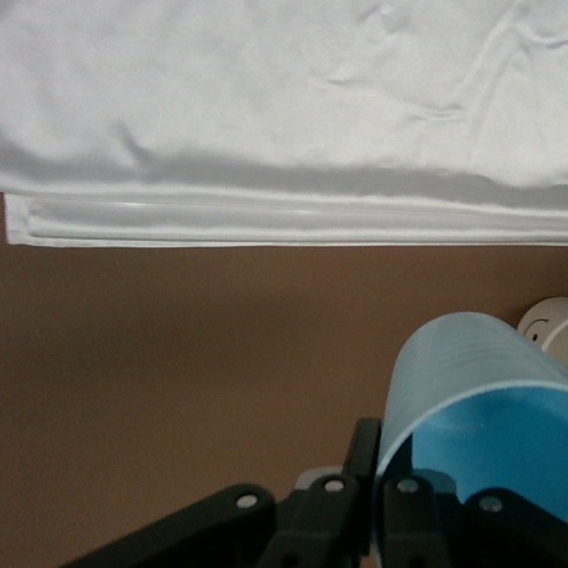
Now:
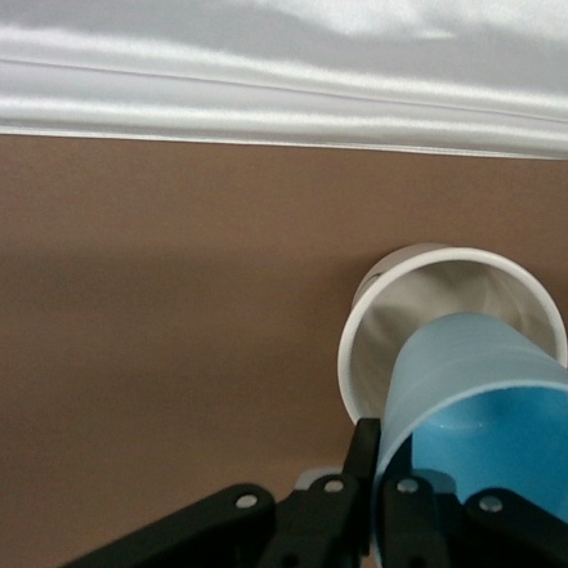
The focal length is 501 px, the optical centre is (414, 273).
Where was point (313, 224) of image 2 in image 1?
[494, 287]
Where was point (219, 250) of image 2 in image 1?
[442, 304]
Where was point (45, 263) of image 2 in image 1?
[349, 314]
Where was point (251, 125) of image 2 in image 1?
[464, 236]
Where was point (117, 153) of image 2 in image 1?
[389, 253]
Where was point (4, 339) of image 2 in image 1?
[326, 356]
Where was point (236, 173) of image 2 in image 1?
[452, 261]
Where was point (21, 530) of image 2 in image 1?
[331, 461]
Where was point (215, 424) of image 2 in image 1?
hidden
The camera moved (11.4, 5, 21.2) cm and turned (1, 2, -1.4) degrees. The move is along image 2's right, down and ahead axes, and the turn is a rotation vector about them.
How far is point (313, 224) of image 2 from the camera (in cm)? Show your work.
Same point in image 1: (494, 287)
Lens distortion: small
Corrected for the turn = (494, 287) rotated by (-1, -2, 1.4) degrees = (476, 297)
Shift in x = 476 - 313 = 163 px
Pixels from centre = 476 - 414 = 62 px
Depth = (focal length × move right - pixels from centre × move ahead) / shift = (501 × 11.4 - 62 × 21.2) / 163 = (5711.4 - 1314.4) / 163 = 4397 / 163 = 27.0 cm
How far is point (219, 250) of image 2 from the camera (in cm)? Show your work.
Same point in image 1: (442, 304)
Lens distortion: small
Corrected for the turn = (442, 304) rotated by (-1, -2, 1.4) degrees = (424, 313)
Shift in x = 424 - 219 = 205 px
Pixels from centre = 424 - 414 = 10 px
Depth = (focal length × move right - pixels from centre × move ahead) / shift = (501 × 11.4 - 10 × 21.2) / 205 = (5711.4 - 212) / 205 = 5499.4 / 205 = 26.8 cm
